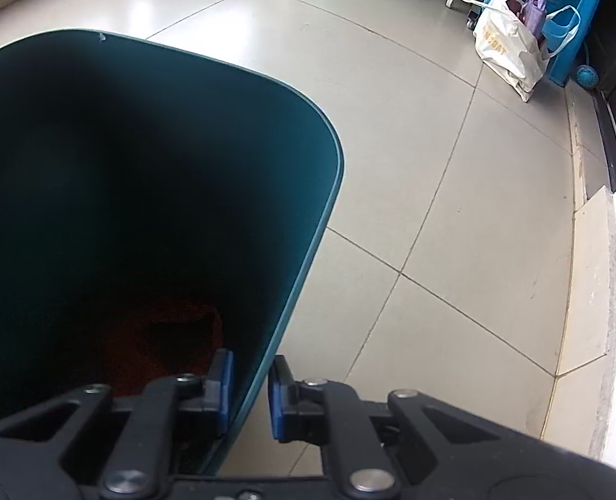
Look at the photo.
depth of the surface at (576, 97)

Approx. 959 mm

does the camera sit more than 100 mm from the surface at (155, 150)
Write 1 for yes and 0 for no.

1

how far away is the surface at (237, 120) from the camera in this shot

Approx. 197 mm

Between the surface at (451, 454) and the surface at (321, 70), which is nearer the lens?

The surface at (451, 454)

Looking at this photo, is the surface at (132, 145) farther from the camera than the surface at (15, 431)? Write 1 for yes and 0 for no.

1

